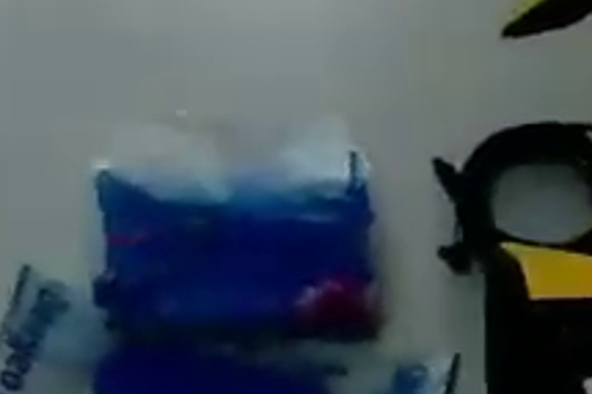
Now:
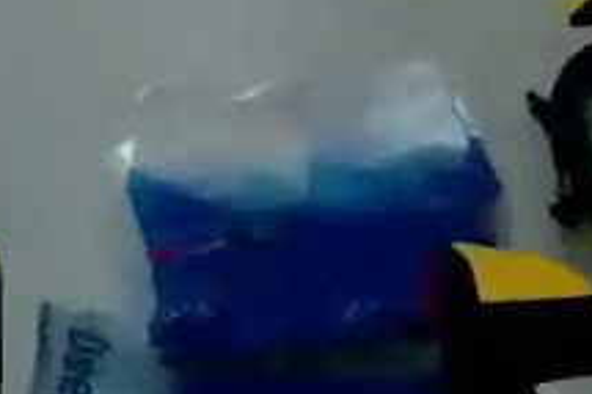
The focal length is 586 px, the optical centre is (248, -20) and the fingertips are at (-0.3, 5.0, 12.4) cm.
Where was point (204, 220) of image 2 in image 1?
[151, 215]
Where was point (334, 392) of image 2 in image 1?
[232, 369]
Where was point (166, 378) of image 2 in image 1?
[108, 338]
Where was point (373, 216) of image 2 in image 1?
[270, 223]
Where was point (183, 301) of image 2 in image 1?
[122, 272]
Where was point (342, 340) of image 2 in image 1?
[241, 323]
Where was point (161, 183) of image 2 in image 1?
[124, 183]
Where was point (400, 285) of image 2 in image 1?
[287, 282]
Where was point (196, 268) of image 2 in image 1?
[141, 251]
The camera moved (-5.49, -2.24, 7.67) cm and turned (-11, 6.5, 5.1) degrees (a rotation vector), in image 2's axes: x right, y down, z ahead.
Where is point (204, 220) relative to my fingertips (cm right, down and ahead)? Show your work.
In image 1: (151, 215)
Lens distortion: large, but it mostly cancels out here
Corrected for the turn = (151, 215) rotated by (11, -6.5, -5.1) degrees = (105, 106)
Parallax in y = 106 - 220 = -114 px
Pixels from centre = 106 - (-20) = 126 px
Depth = (focal length × move down - pixels from centre × move ahead) / parallax = (586 × (-2.24) - 126 × 7.67) / (-114) = (-1312.64 - 966.42) / (-114) = -2279.06 / (-114) = 20.0 cm
Right of the camera ≈ -1.6 cm
Down from the camera ≈ 8.7 cm
Offset = (right, down, depth) - fingertips = (-1.6, 8.7, 20.0) - (-0.3, 5.0, 12.4) = (-1.3, 3.7, 7.6) cm
Between the fingers? no
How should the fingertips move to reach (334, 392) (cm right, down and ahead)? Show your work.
In image 1: (232, 369)
Lens distortion: large, but it mostly cancels out here
Corrected for the turn = (232, 369) rotated by (11, -6.5, -5.1) degrees = (197, 228)
Parallax in y = 228 - 392 = -164 px
Pixels from centre = 228 - (-20) = 248 px
Depth = (focal length × move down - pixels from centre × move ahead) / parallax = (586 × (-2.24) - 248 × 7.67) / (-164) = (-1312.64 - 1902.16) / (-164) = -3214.8 / (-164) = 19.6 cm
Right of the camera ≈ 3.6 cm
Down from the camera ≈ 17.0 cm
Offset = (right, down, depth) - fingertips = (3.6, 17.0, 19.6) - (-0.3, 5.0, 12.4) = (3.9, 12.0, 7.2) cm
Between the fingers? no
